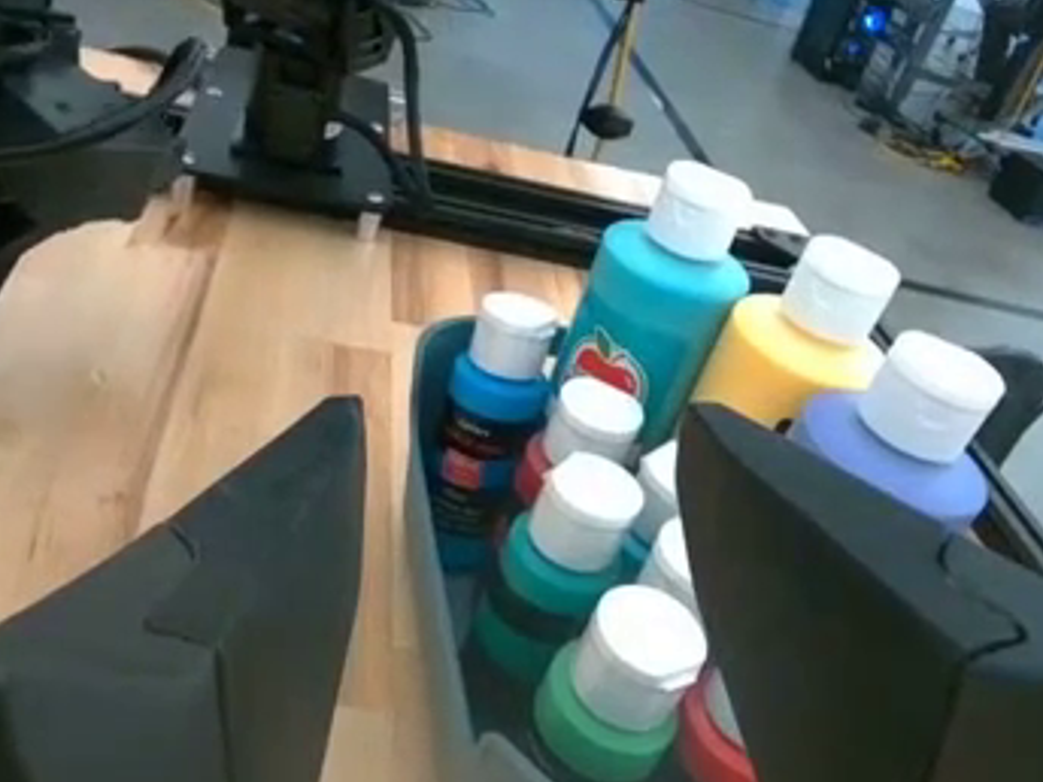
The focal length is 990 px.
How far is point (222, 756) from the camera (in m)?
0.062
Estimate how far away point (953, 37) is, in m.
4.446
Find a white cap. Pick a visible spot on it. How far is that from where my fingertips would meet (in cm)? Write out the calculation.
Where the fingertips would meet: at (542, 505), depth ≈ 10.9 cm
White cap: at (935, 392), depth ≈ 23.5 cm
Forward = object depth − fingertip depth = 23.5 − 10.9 = 12.6 cm
Right of the fingertips ≈ 10.7 cm
Down from the fingertips ≈ -0.5 cm
Distance = √(forward² + right² + down²) = √(12.6² + 10.7² + (-0.5)²) = 16.5 cm
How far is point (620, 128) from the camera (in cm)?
121.0
